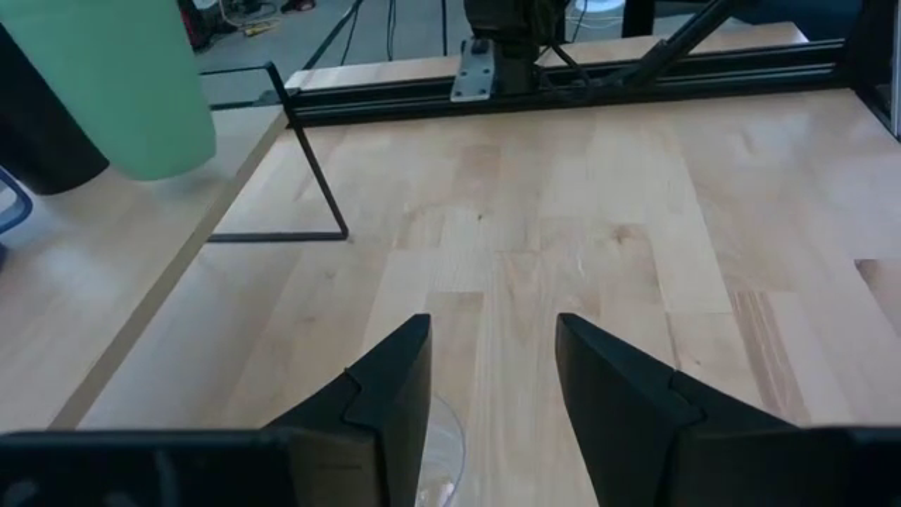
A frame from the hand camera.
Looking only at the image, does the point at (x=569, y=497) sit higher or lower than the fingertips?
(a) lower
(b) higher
(a)
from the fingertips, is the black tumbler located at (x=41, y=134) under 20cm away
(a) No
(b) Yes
(a)
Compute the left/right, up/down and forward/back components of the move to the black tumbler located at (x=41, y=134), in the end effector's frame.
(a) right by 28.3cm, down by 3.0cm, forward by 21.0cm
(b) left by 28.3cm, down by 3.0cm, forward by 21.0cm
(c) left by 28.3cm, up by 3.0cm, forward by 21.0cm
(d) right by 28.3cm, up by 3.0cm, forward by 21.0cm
(c)
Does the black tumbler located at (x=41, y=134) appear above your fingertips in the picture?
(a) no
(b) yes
(b)
